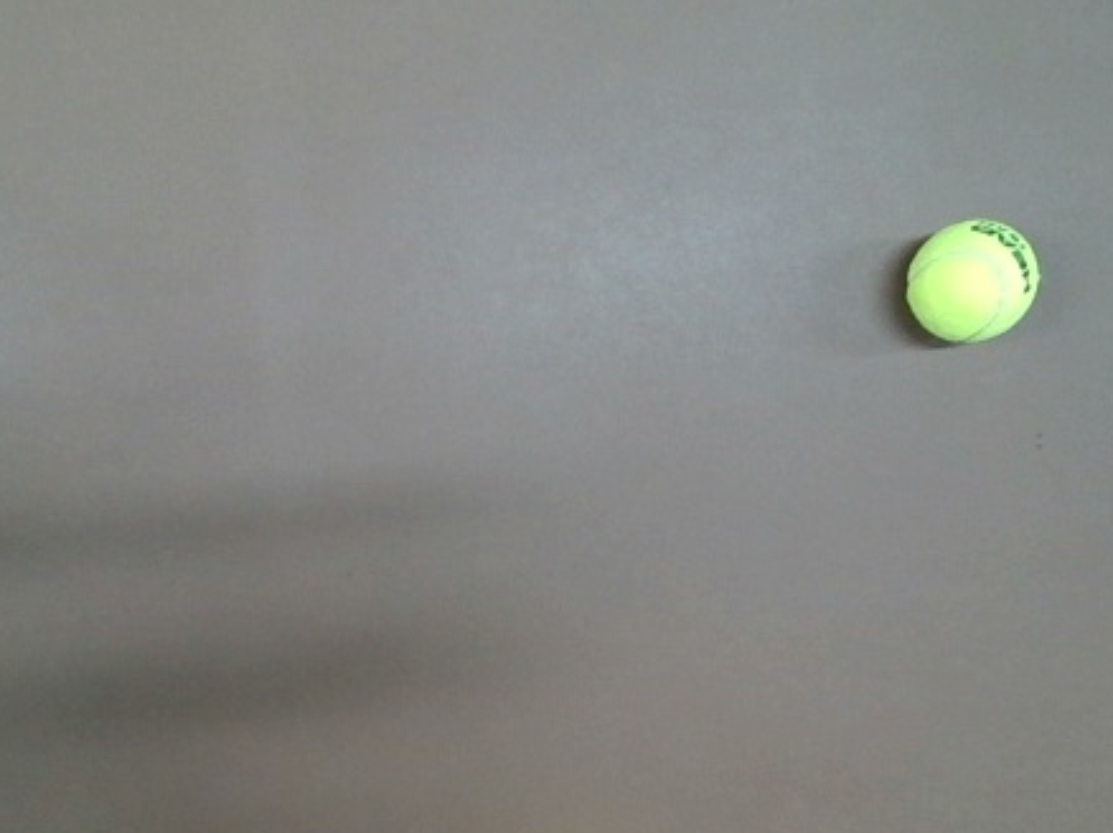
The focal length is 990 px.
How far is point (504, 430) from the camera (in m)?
0.603
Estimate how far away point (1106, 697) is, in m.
0.630
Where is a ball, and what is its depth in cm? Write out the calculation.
Pixel: (971, 275)
Edges: (973, 222), (973, 341)
Size in the image = 341 - 222 = 119 px
Physical size: about 6.4 cm
Depth = focal length * physical size / size in the image = 990 * 6.4 / 119 = 53.2 cm
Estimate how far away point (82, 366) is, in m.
0.601
